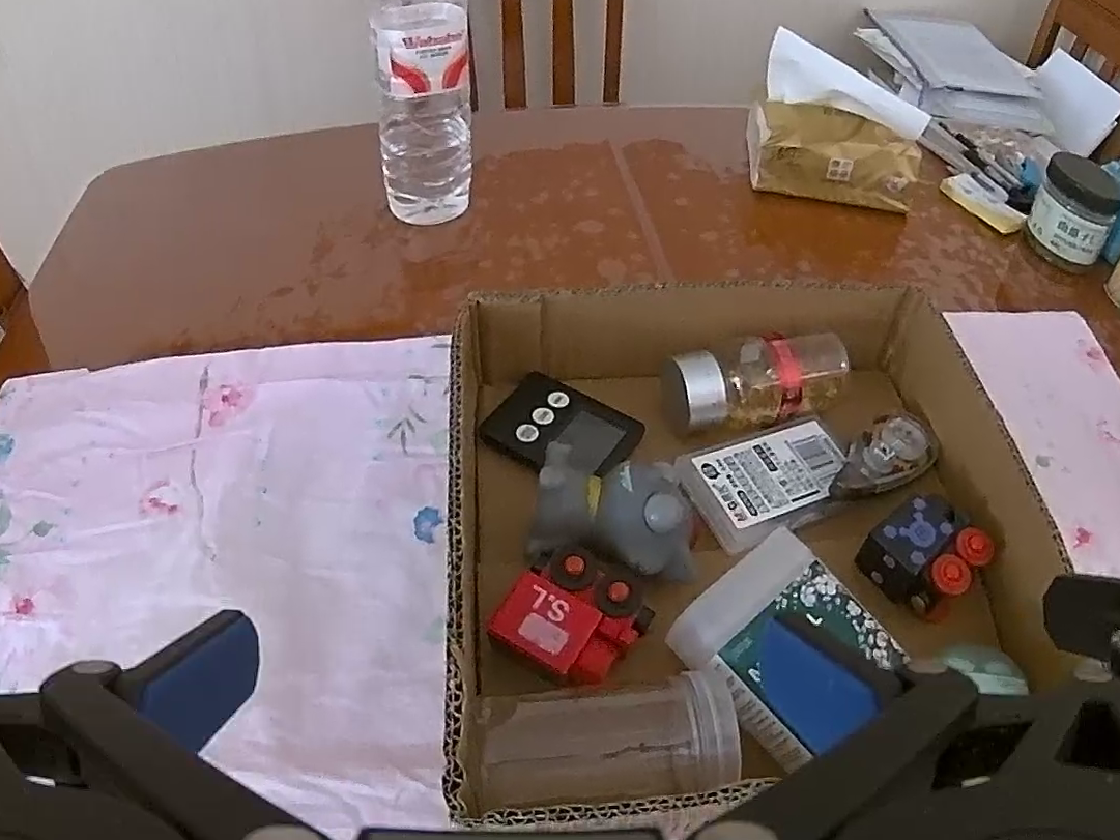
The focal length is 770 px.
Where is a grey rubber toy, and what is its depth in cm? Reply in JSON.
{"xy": [635, 518], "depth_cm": 30.2}
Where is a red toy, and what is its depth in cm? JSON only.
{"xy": [572, 611], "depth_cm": 28.4}
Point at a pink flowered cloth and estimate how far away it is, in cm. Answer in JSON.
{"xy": [1085, 438], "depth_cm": 38.3}
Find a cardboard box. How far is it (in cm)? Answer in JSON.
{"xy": [607, 345], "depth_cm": 38.9}
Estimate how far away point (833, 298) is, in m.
0.373
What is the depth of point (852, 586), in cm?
31.7
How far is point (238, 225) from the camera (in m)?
0.542
